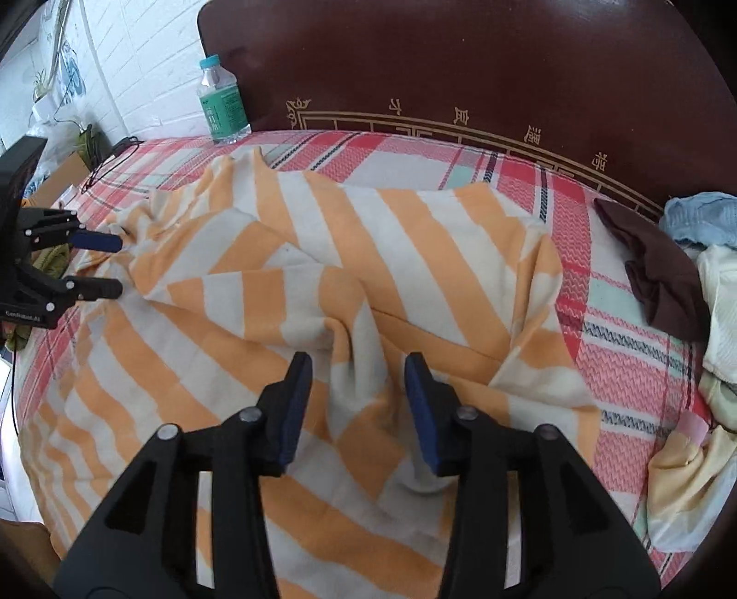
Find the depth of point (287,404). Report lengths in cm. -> 8.3 centimetres
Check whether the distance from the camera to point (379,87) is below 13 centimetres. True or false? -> False
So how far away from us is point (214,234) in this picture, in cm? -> 16.5 centimetres
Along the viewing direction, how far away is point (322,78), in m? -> 0.271 metres
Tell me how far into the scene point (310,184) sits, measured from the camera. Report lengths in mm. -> 211 millimetres
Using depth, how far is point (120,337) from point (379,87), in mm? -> 335 millimetres
